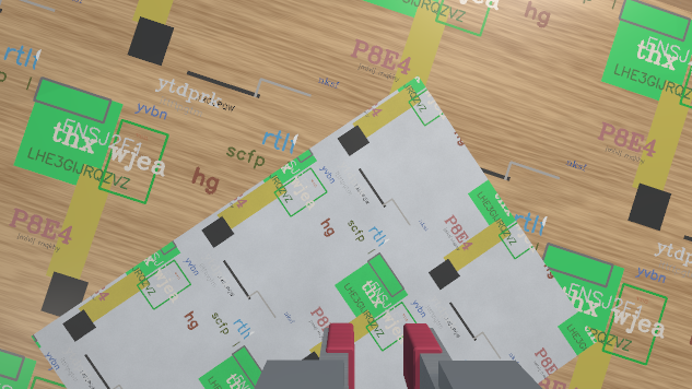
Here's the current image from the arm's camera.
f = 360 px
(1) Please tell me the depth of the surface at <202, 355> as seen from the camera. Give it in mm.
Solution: About 227 mm.
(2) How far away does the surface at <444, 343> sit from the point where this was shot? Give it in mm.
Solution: About 231 mm.
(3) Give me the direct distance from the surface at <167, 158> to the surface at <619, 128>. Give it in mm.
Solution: About 295 mm.
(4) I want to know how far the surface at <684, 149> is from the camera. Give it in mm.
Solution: About 237 mm.
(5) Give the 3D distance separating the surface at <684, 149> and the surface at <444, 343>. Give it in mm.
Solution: About 205 mm.
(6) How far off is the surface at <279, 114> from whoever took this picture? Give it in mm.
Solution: About 230 mm.
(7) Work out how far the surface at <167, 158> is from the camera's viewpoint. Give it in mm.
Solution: About 227 mm.
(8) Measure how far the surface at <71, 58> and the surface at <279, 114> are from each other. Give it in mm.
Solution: About 136 mm.
